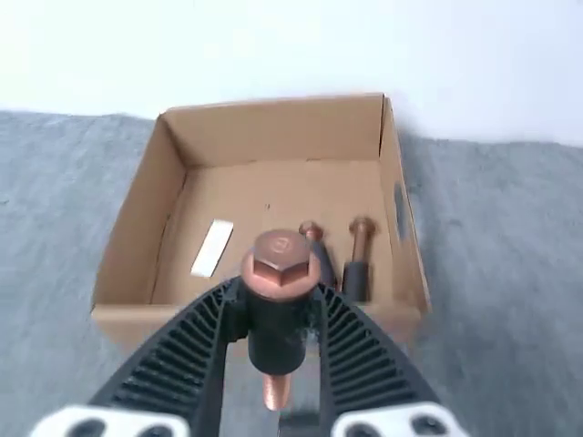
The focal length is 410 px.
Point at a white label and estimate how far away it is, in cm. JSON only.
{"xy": [217, 237], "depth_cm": 33.9}
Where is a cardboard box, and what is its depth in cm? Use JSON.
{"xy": [261, 166], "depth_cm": 38.7}
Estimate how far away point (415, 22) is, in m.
0.325
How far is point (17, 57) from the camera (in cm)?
42.6
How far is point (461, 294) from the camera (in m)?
0.295
